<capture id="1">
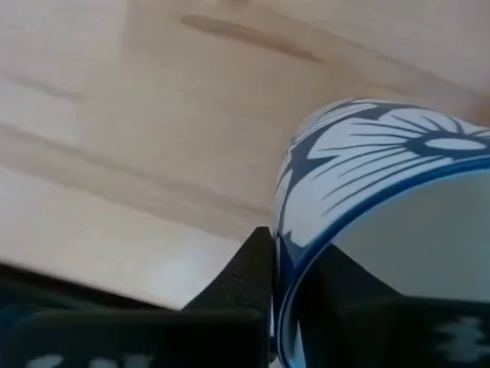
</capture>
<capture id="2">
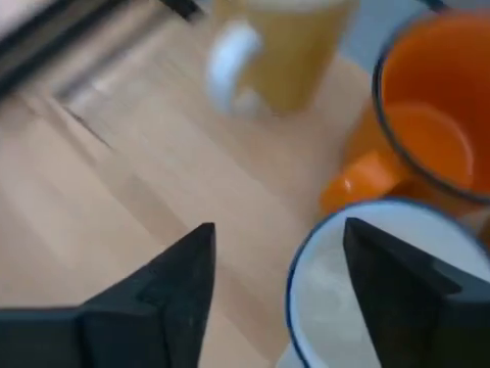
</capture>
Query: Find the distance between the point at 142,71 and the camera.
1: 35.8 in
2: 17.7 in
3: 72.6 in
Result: 2: 17.7 in
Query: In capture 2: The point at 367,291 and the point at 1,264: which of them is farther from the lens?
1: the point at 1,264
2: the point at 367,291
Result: 1: the point at 1,264
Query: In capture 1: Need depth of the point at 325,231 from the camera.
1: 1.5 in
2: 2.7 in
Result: 2: 2.7 in
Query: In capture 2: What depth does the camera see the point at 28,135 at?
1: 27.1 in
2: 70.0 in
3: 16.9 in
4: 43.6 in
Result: 3: 16.9 in
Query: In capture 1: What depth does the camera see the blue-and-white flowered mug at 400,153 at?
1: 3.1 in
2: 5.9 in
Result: 1: 3.1 in
